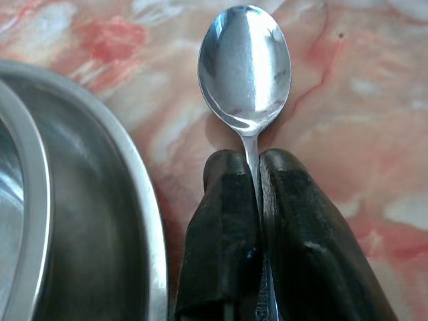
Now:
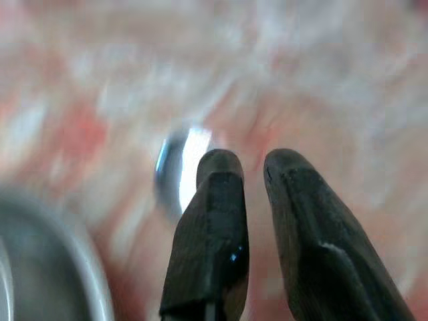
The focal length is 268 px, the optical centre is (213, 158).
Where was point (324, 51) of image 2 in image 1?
out of view
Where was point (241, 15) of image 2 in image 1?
out of view
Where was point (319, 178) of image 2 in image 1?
on the gripper
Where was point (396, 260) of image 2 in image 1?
out of view
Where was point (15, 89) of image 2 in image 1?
out of view
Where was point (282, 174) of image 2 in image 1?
on the gripper
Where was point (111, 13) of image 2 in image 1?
out of view
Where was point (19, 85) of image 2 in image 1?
out of view
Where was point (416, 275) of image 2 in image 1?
out of view
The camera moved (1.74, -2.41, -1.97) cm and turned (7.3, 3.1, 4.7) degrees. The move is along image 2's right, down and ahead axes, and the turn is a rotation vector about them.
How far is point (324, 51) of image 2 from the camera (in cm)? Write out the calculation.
Same point in image 1: out of view, so can't triangulate
Depth: about 23.9 cm
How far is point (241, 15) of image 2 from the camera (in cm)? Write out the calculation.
Same point in image 1: out of view, so can't triangulate
Depth: about 28.5 cm
